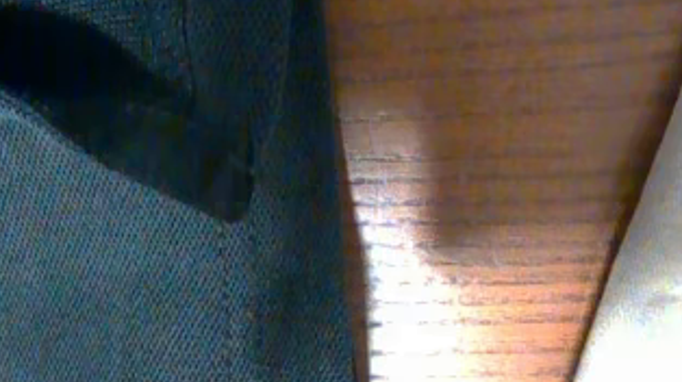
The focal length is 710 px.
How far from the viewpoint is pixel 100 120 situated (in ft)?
0.342

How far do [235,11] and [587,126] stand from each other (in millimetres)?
55

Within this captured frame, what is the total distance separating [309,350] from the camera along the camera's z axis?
118mm

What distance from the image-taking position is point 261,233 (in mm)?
113

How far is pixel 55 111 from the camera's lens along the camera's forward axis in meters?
0.103

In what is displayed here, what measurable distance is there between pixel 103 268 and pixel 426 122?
5.9cm

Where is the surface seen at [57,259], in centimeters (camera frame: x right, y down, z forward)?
(-4.8, 1.2, 11.7)

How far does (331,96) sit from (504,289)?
44 millimetres

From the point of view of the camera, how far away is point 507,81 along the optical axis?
10.7 cm

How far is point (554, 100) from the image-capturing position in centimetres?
10.8

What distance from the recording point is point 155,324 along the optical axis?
0.389 ft

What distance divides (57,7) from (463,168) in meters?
0.064

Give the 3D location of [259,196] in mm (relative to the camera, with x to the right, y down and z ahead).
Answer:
(-13, 1, 111)

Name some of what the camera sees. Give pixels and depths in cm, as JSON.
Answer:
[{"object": "hem", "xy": [276, 272], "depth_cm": 11.5}]

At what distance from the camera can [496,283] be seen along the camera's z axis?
11.9 cm
